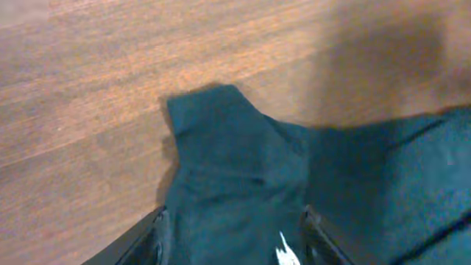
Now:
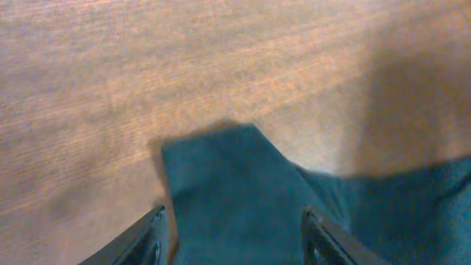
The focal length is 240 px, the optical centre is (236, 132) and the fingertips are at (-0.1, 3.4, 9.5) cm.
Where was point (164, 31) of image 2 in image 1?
[167, 16]
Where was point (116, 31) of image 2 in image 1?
[132, 18]
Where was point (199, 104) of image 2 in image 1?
[194, 72]
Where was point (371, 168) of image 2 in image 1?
[333, 120]
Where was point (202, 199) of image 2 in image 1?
[196, 138]
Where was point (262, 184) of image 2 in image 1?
[242, 129]
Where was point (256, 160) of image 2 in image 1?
[236, 112]
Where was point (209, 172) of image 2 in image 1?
[202, 119]
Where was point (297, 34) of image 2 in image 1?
[275, 14]
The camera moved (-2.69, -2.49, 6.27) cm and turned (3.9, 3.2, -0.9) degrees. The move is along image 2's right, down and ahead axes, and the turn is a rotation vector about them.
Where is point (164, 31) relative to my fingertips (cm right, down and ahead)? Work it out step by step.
In image 1: (167, 16)
Lens distortion: small
With the camera's turn undone = (167, 16) rotated by (-3.9, -3.2, 0.9) degrees = (156, 33)
Disparity in x = 156 - 164 = -8 px, too small to triangulate
Depth by eye ≈ 18.5 cm
Right of the camera = (x - centre x) · depth / focal length = (164 - 236) · 18.5 / 240 = -5.5 cm
Down from the camera = (y - centre y) · depth / focal length = (31 - 132) · 18.5 / 240 = -7.8 cm
From the fingertips = (right, down, depth) - fingertips = (-5.5, -7.8, 18.5) - (-0.1, 3.4, 9.5) = (-5.4, -11.2, 9.0) cm
Between the fingers? no
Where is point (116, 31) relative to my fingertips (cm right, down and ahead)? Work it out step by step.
In image 1: (132, 18)
Lens distortion: small
With the camera's turn undone = (132, 18) rotated by (-3.9, -3.2, 0.9) degrees = (121, 33)
Disparity in x = 121 - 116 = 5 px, too small to triangulate
Depth by eye ≈ 17.4 cm
Right of the camera ≈ -8.8 cm
Down from the camera ≈ -7.5 cm
From the fingertips = (right, down, depth) - fingertips = (-8.8, -7.5, 17.4) - (-0.1, 3.4, 9.5) = (-8.7, -10.9, 7.9) cm
Between the fingers? no
